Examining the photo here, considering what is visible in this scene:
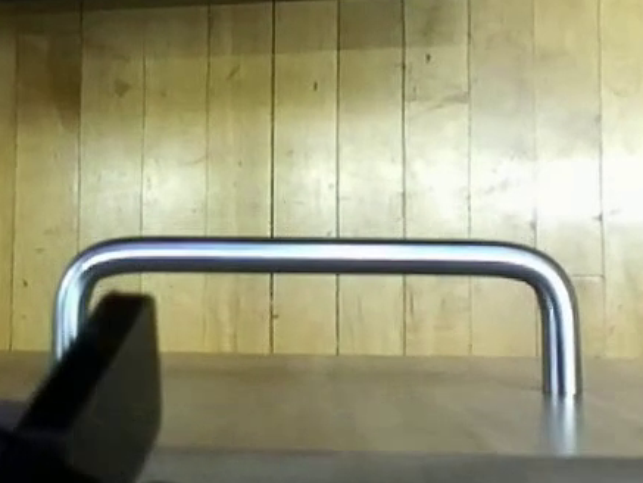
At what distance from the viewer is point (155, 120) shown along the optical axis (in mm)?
953

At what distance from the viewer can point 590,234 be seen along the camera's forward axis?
0.972 meters

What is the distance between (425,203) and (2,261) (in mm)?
381

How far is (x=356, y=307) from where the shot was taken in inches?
37.75

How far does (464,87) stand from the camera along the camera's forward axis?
38.15 inches

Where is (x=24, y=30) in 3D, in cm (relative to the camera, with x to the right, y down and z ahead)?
(-27.1, -19.2, 94.9)

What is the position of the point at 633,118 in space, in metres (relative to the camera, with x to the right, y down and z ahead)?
(0.274, -0.110, 0.976)

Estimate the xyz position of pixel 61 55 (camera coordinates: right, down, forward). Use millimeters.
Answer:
(-237, -169, 950)

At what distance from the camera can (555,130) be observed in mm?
972

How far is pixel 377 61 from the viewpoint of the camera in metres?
0.966

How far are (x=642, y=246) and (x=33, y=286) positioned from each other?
53.9 centimetres

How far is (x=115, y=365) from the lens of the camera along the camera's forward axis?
13.2cm

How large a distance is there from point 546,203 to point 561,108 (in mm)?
86

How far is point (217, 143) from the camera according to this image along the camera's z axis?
3.136 ft

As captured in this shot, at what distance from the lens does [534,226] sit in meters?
0.969

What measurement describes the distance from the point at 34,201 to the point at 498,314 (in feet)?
1.389

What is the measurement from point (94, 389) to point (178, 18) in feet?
2.851
